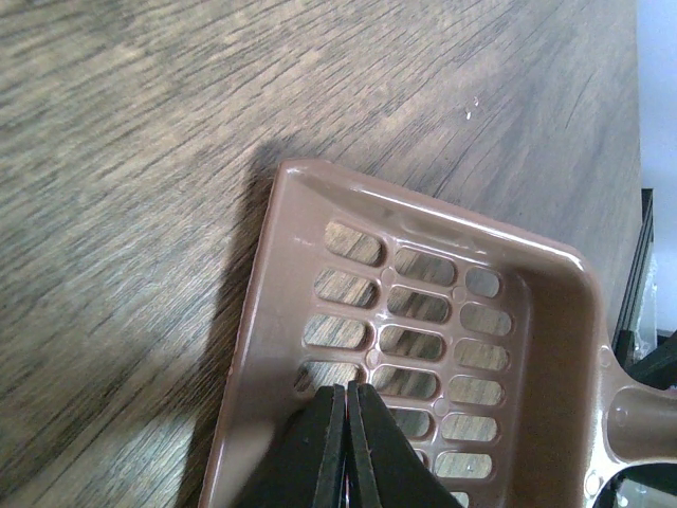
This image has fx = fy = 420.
How far is pixel <336, 267> from pixel <517, 92> in cm? Answer in JSON. -> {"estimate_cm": 13.1}
What's farther from the viewpoint: pixel <394, 380> or pixel <517, 92>? Answer in JSON. -> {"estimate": "pixel <517, 92>"}
What's the range from the camera to pixel <464, 295> in cm? Answer in JSON. -> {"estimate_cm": 11.8}
Looking at this photo, what's the depth of pixel <450, 64> in cm? Answer in JSON. -> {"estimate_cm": 13.2}
Estimate the real-world distance between pixel <450, 64> and pixel <464, 295>. In cm, please. Answer in JSON. -> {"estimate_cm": 7.4}
i need the depth for pixel <581, 333>
In cm, please. Answer in JSON. -> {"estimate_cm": 11.3}
